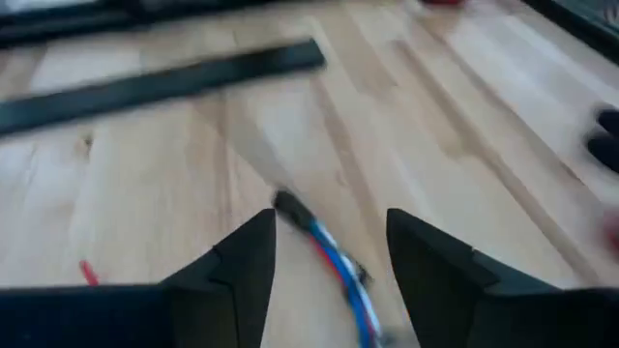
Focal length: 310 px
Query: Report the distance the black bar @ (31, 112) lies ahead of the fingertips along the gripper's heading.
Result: 0.217 m
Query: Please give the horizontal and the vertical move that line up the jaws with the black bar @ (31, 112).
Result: 0.290 m to the left and 0.003 m up
